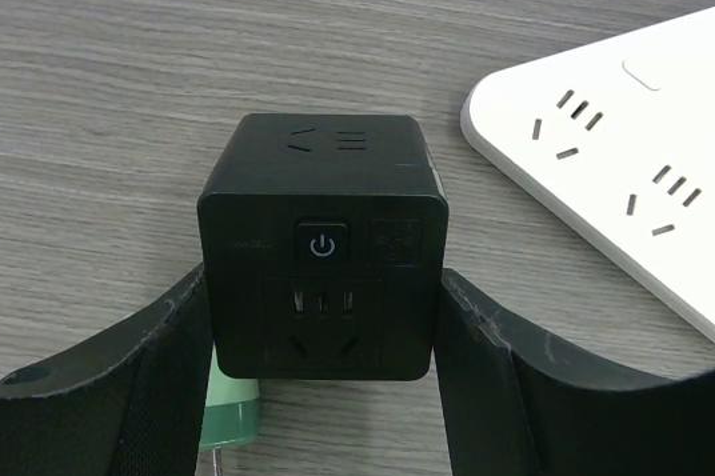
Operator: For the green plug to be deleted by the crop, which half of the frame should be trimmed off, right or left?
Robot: left
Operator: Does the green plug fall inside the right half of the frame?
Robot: no
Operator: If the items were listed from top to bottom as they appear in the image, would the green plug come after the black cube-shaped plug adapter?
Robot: yes
